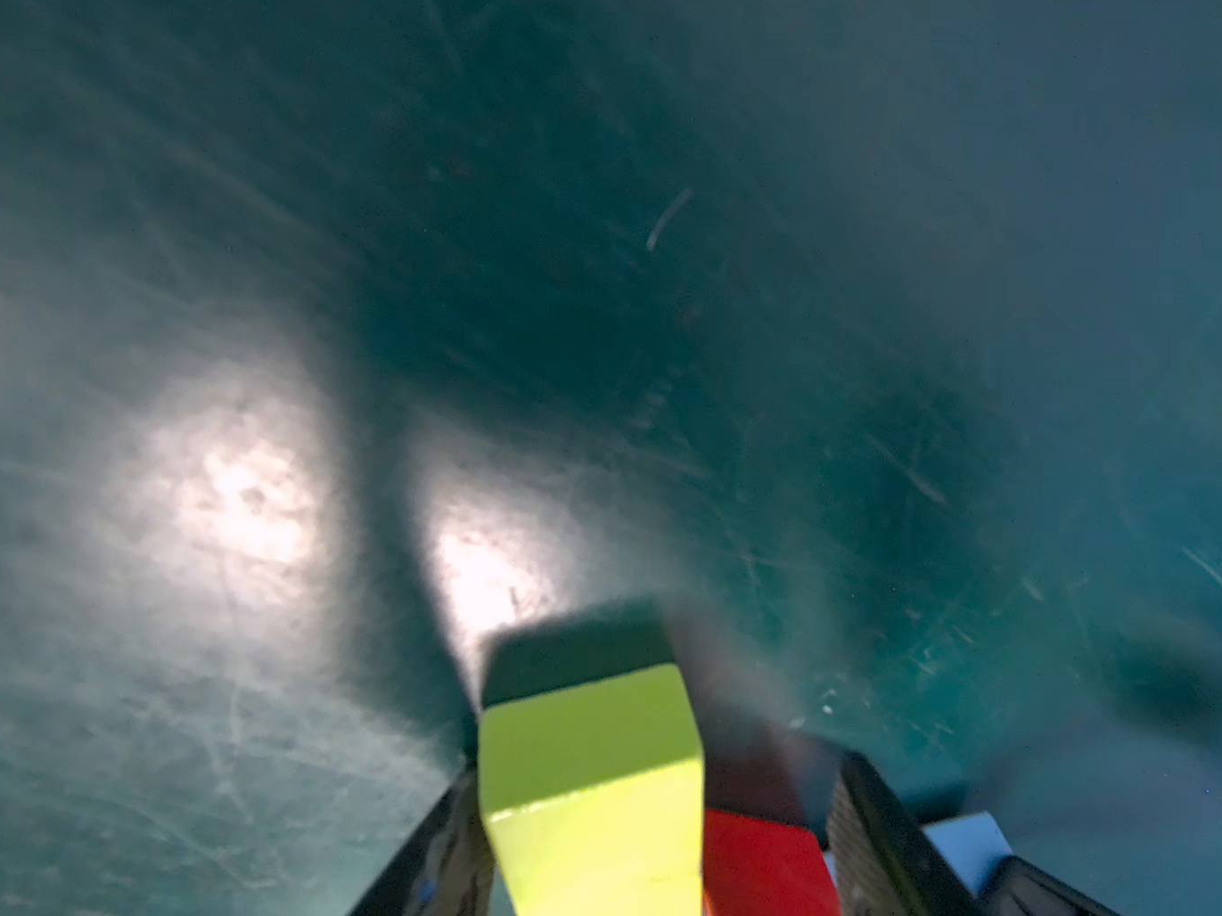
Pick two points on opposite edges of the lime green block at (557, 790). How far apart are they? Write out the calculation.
True size ≈ 3.0 cm
Opposite edges: (479, 790), (701, 790)
Size in pixels = 701 - 479 = 222 px
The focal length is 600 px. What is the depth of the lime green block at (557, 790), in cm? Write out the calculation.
Depth = focal length × true size / size in pixels = 600 × 3.0 / 222 = 8.1 cm
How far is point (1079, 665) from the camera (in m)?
0.123
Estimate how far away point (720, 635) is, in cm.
9.1
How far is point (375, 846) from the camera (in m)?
0.098
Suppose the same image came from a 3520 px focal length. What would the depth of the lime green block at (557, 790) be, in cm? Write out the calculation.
Depth = focal length × true size / size in pixels = 3520 × 3.0 / 222 = 47.6 cm
